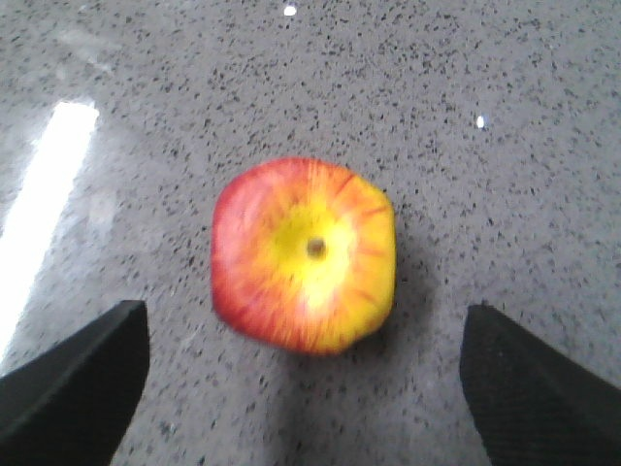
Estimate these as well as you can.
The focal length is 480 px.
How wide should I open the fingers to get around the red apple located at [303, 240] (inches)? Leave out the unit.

2.3

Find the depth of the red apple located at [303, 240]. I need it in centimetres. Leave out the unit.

15.7

